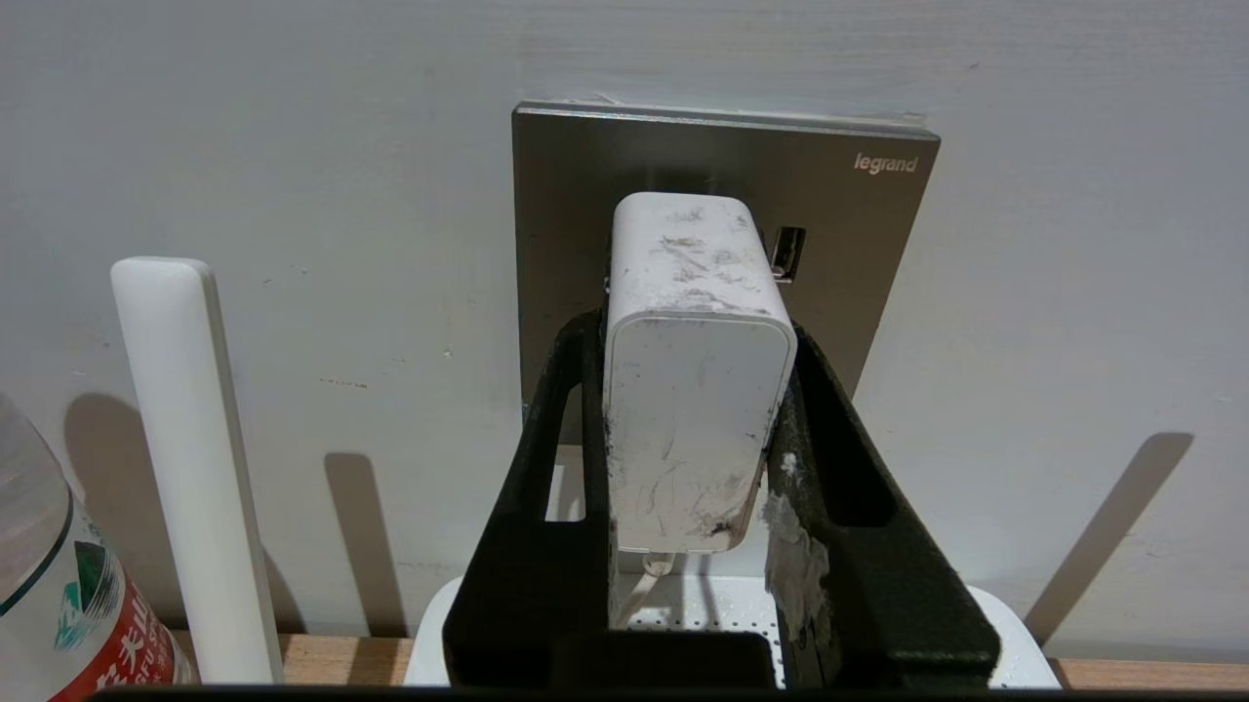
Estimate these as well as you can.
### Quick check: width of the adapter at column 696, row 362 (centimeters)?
3.0 cm.

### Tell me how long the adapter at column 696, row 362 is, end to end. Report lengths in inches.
2.8 in.

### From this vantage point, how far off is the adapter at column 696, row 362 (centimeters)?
10.0 cm.

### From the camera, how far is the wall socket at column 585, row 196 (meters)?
0.142 m.

